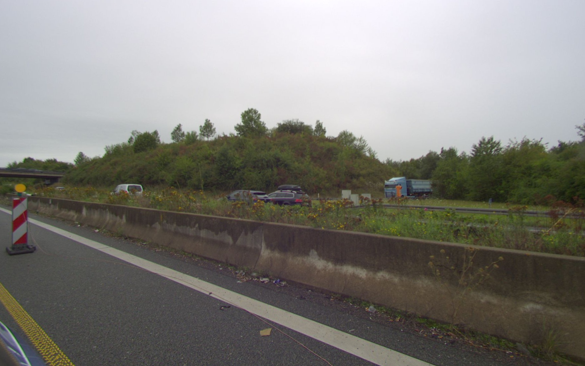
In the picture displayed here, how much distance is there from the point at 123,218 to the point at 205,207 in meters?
3.25

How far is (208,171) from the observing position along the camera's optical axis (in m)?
59.7

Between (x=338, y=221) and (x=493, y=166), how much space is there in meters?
37.8

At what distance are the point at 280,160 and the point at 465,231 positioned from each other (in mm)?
55347

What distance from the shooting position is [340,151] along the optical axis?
7284cm

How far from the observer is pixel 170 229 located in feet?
25.0

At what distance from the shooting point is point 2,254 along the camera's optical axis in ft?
22.7

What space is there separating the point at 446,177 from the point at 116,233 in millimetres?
46372

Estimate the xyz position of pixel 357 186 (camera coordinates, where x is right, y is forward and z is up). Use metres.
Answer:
(12.23, 63.77, -0.59)

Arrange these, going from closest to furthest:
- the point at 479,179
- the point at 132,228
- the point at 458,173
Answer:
the point at 132,228 < the point at 479,179 < the point at 458,173

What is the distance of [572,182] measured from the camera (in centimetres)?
2771

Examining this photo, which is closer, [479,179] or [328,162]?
[479,179]

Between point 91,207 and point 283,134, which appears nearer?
point 91,207

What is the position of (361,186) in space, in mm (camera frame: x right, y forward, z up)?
(13229, 64648, -608)

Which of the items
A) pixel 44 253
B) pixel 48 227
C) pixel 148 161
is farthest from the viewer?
pixel 148 161

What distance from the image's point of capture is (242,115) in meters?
79.1

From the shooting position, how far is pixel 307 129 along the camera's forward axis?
262ft

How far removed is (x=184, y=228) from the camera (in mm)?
7089

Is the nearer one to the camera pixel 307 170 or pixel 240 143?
pixel 307 170

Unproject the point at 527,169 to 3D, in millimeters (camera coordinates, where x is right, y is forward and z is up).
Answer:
(24510, 35677, 1358)

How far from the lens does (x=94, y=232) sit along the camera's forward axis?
32.7 ft

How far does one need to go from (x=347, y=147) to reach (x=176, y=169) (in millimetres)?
37127

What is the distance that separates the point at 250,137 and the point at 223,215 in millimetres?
68321
